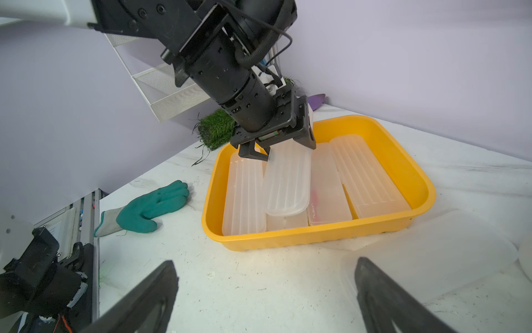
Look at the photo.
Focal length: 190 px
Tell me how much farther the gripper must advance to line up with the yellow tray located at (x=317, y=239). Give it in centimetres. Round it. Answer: approx. 16 centimetres
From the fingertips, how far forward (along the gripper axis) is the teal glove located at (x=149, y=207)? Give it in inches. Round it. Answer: approx. 11 inches
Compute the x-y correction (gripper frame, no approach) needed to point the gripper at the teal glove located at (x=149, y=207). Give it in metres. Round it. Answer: 0.27 metres to the left, then 0.19 metres down
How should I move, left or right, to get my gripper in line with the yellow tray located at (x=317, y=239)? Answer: right
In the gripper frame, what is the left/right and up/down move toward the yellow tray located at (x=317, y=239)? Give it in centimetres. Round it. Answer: 9 centimetres to the right, then 15 centimetres down
